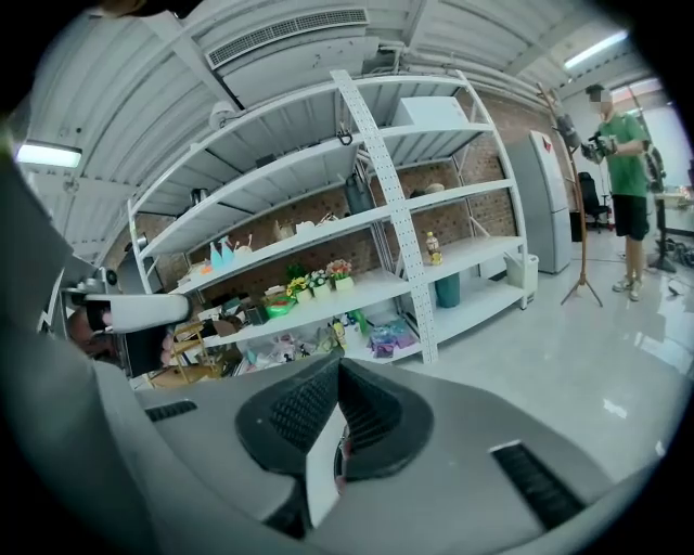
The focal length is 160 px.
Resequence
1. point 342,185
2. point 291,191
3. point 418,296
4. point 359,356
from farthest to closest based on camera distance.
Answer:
point 342,185 > point 291,191 > point 359,356 > point 418,296

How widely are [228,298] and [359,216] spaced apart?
4.795 feet

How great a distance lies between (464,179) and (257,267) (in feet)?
7.679

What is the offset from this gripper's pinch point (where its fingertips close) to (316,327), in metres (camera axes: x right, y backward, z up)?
(-0.255, -1.472, -0.443)

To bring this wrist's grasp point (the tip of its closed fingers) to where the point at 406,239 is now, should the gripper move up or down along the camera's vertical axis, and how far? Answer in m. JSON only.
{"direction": "up", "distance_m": 0.258}

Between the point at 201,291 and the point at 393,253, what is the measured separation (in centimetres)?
212.3

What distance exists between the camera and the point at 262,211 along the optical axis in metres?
1.329

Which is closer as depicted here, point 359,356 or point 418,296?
point 418,296

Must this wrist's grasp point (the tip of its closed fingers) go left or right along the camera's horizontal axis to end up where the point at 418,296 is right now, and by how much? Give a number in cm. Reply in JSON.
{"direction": "right", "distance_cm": 43.6}

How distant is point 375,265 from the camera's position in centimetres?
151.9

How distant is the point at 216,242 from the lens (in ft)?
4.666

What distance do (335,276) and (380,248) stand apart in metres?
0.534

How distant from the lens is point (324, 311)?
90.6cm

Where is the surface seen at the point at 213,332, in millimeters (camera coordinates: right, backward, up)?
(-1023, -1068, -430)

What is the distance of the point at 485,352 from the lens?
0.832 meters

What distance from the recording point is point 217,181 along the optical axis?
117.4 centimetres

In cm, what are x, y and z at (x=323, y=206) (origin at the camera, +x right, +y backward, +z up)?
(-17.0, -140.0, 64.1)

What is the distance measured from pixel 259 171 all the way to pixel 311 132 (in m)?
0.720

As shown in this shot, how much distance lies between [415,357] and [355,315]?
1.818 feet

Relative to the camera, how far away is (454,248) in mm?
1208

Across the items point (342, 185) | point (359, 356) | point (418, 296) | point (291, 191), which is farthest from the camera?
point (342, 185)

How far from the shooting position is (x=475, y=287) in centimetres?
128.9

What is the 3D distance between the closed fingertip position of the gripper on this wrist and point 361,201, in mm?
851

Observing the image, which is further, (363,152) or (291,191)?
(291,191)

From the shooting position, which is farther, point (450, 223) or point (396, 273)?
point (450, 223)

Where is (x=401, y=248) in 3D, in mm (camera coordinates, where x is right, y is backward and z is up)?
(311, -830, 154)

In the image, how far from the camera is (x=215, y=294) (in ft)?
5.131
